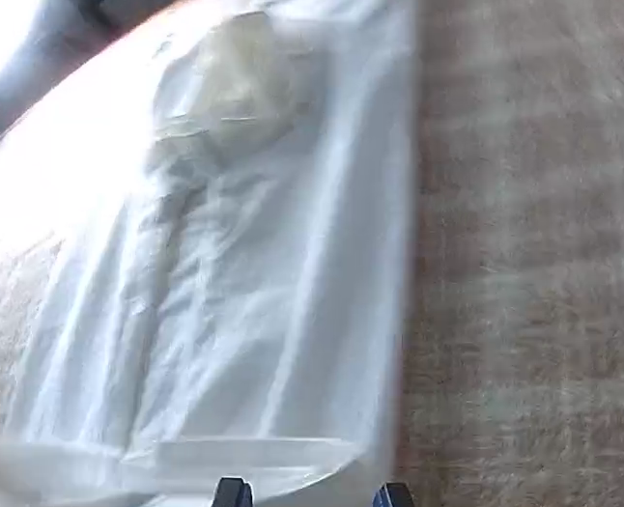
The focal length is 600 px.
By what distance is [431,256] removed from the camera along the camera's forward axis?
0.18 m

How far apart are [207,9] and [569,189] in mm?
326

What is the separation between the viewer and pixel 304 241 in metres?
0.20

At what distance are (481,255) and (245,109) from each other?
151 mm

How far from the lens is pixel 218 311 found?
208mm

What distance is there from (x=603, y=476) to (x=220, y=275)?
0.15m

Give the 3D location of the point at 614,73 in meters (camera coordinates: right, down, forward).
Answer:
(0.101, -0.064, 0.178)

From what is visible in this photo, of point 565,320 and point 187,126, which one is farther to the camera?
point 187,126

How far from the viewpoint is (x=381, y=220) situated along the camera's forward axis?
0.19 metres

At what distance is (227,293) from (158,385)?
4.1cm

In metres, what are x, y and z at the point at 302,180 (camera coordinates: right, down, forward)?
(-0.003, -0.027, 0.223)

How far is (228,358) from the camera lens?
19.2 centimetres

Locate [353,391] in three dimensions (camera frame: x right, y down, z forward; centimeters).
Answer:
(1.2, 3.8, 16.4)

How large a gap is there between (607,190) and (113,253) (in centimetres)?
21.4

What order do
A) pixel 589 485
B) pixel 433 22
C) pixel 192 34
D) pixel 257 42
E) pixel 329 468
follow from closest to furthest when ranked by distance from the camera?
pixel 589 485 < pixel 329 468 < pixel 433 22 < pixel 257 42 < pixel 192 34

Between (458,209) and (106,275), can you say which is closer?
(458,209)

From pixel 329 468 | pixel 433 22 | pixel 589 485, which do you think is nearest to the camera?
pixel 589 485

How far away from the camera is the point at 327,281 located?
0.18 metres

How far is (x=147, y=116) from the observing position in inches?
13.63

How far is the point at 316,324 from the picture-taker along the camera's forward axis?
179 millimetres

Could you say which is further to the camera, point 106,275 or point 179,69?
point 179,69

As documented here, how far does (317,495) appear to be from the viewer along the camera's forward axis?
146 mm

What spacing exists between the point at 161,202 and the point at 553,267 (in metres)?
0.18
